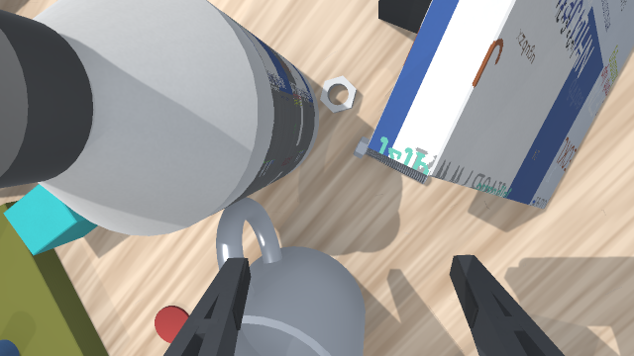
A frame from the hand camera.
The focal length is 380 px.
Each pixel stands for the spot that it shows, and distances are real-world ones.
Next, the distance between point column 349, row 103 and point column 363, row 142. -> 0.02 metres
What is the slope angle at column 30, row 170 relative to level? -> 90°
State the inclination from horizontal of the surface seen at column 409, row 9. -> 90°
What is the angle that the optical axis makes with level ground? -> 78°
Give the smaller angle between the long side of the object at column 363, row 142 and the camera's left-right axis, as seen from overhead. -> 26°
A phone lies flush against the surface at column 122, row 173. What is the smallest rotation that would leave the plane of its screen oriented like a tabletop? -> 54°
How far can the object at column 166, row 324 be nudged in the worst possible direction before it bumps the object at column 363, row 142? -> 0.14 metres
